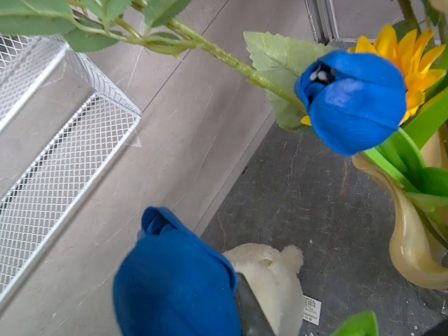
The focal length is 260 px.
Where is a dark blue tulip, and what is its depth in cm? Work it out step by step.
Position in the image: (351, 89)
Edge pixels: (333, 51), (379, 144)
Size in pixels = sqrt((379 - 333)^2 + (144 - 51)^2) = 104 px
Actual size: about 3.8 cm
Depth = focal length * actual size / size in pixels = 260 * 3.8 / 104 = 9.5 cm
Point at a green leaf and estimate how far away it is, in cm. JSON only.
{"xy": [4, 6], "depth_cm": 11.8}
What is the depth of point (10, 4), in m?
0.12
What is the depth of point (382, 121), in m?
0.10
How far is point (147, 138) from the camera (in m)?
0.40
